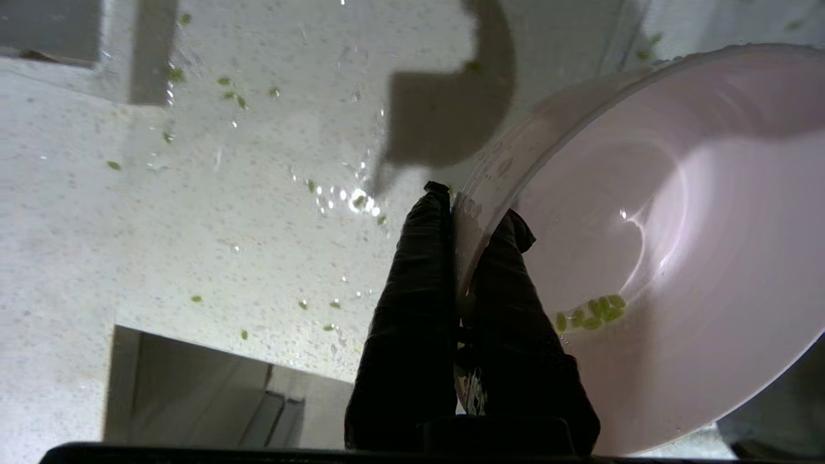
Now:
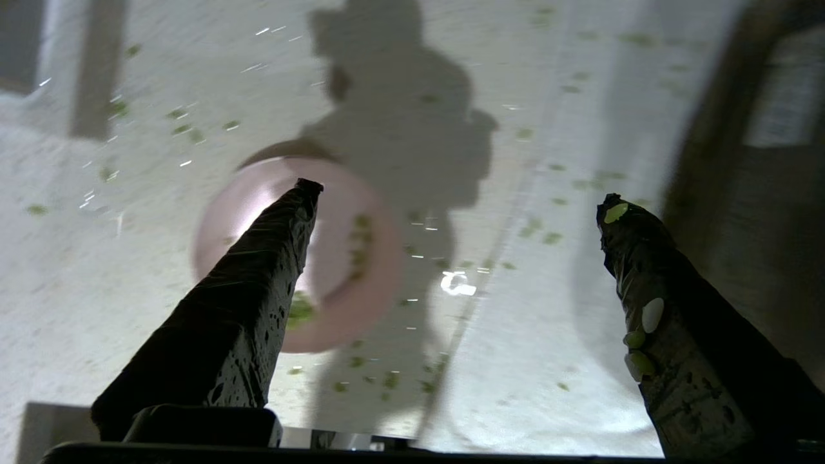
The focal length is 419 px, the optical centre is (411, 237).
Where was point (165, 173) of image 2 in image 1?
[216, 137]
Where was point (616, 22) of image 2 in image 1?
out of view
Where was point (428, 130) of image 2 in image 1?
[471, 98]
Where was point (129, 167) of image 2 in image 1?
[185, 131]
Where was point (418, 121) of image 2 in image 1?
[461, 88]
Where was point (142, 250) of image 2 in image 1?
[197, 206]
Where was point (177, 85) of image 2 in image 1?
[226, 52]
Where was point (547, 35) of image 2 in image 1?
out of view
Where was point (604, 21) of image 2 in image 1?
out of view
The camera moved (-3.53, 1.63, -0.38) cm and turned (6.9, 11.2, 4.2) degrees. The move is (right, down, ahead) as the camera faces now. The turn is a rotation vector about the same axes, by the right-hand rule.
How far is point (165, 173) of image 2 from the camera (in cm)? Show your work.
Same point in image 1: (216, 137)
Lens distortion: small
Corrected for the turn = (216, 137) rotated by (-6.9, -11.2, -4.2) degrees = (104, 199)
Shift in x = 104 - 165 = -61 px
Pixels from centre = 104 - 411 = -307 px
Depth = (focal length × move right - pixels from centre × move ahead) / shift = (419 × (-3.53) - (-307) × (-0.38)) / (-61) = (-1479.07 - 116.66) / (-61) = -1595.73 / (-61) = 26.2 cm
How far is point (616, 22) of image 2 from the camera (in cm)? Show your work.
Same point in image 1: out of view, so can't triangulate
Depth ≈ 33.4 cm
